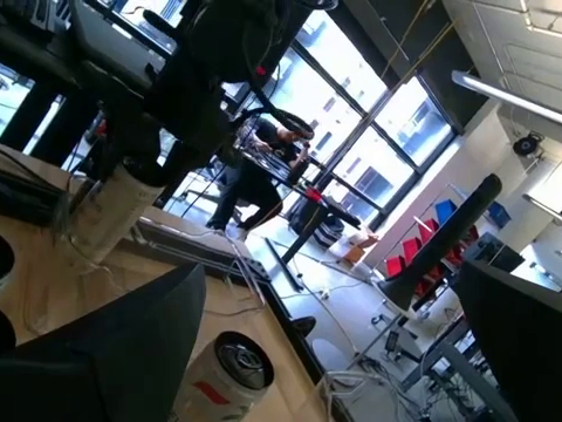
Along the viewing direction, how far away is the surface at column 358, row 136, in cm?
The depth is 444.5 centimeters.
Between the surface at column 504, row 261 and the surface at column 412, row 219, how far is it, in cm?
Somewhere around 178.6 centimeters.
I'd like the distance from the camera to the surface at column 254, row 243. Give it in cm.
It's 366.7 centimeters away.
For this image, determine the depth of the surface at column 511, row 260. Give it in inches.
128.8 inches, roughly.
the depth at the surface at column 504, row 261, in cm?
That's 325.6 centimeters.
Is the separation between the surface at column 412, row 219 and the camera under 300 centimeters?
no
